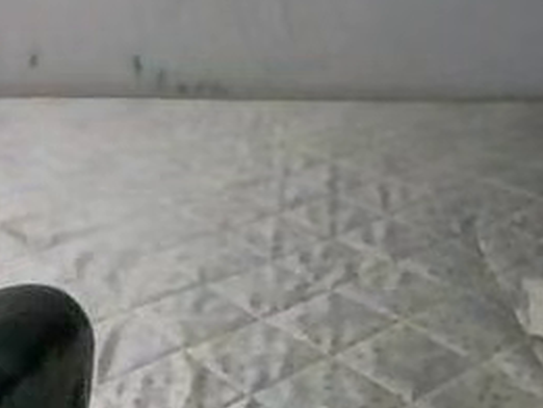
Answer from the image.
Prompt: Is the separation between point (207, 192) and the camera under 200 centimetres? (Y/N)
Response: Y

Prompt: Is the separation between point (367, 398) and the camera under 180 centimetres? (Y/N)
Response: Y

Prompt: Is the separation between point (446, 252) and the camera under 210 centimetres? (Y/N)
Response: Y

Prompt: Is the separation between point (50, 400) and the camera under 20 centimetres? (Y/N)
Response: Y

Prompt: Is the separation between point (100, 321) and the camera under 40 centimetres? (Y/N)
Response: N

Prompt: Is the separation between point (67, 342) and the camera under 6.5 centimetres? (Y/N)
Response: N

